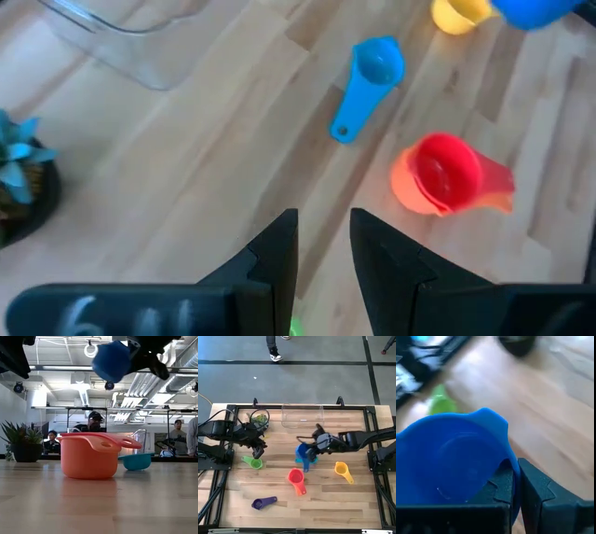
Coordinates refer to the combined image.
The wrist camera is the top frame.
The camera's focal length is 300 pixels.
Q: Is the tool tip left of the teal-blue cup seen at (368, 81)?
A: yes
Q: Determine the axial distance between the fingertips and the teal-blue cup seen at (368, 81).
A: 26.7 centimetres
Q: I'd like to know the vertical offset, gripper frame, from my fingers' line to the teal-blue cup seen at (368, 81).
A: up 3.4 centimetres
